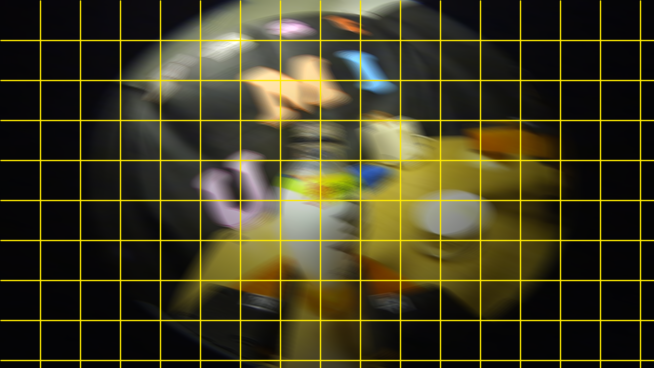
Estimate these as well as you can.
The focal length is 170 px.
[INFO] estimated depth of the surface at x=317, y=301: 3.9 inches
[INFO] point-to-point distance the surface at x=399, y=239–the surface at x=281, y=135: 21.6 inches
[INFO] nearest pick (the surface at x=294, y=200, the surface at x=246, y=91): the surface at x=294, y=200
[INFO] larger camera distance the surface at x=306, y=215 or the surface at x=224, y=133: the surface at x=224, y=133
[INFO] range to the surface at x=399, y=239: 8.7 inches
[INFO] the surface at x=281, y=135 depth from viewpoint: 22.6 inches
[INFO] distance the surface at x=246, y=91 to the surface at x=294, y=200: 26.5 inches
